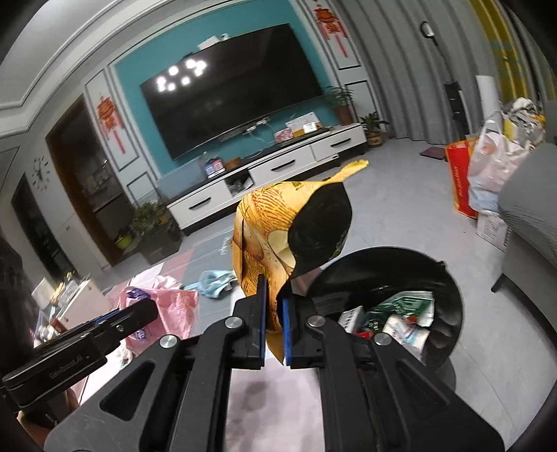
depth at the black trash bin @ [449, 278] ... 0.21m
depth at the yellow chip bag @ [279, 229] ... 0.09m
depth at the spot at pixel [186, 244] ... 1.81m
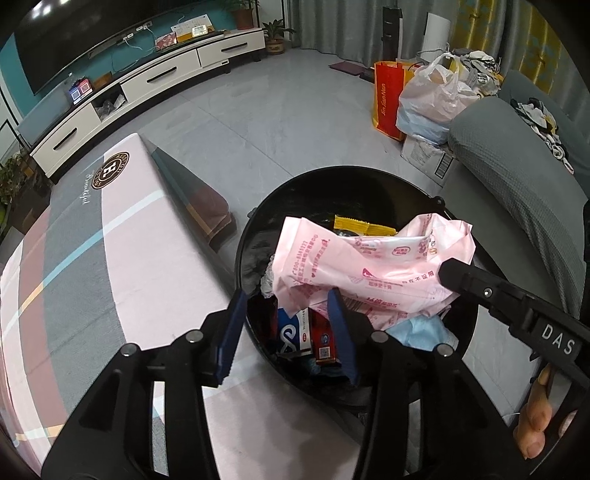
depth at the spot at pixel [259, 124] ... 0.98m
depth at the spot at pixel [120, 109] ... 1.07m
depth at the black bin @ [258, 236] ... 0.19m
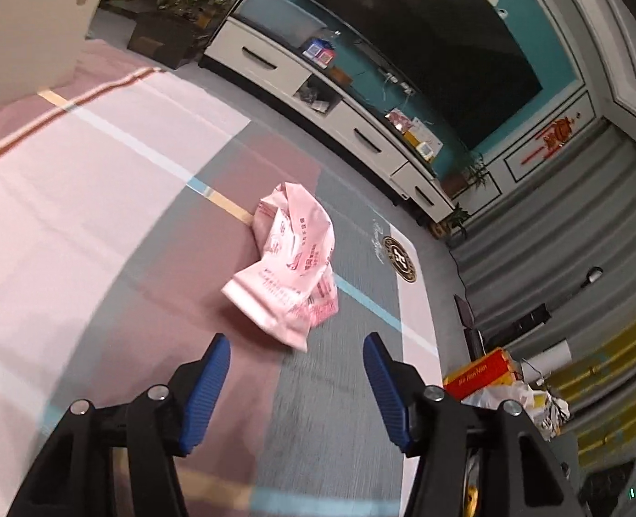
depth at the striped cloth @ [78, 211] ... 0.13m
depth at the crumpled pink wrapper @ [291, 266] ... 0.18m
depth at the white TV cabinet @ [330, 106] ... 1.53m
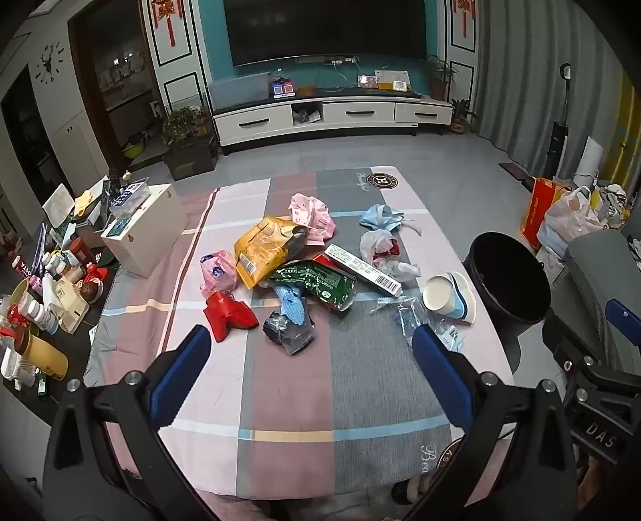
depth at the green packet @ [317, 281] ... 0.34m
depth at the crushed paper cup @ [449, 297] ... 0.28m
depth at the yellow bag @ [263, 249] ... 0.37m
